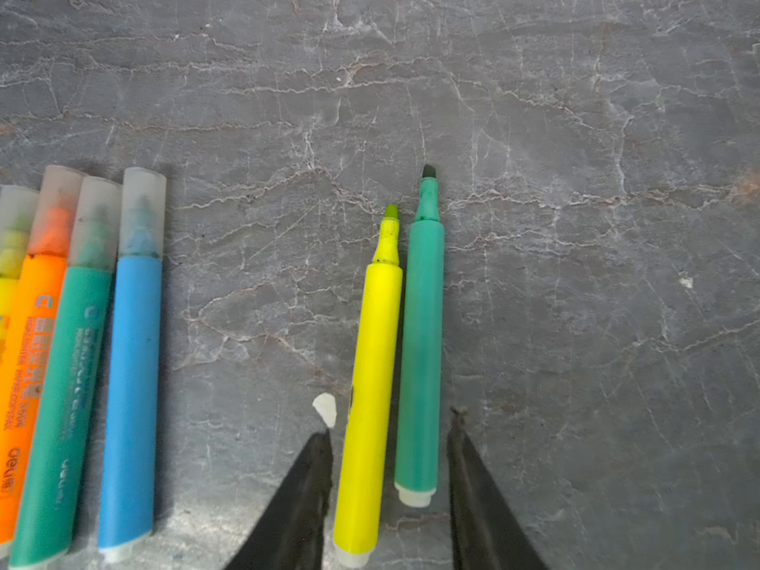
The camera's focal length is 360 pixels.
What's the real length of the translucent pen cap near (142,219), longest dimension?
Around 3.5 cm
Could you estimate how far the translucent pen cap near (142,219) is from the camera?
Around 14.5 cm
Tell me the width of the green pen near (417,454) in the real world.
Around 1.5 cm
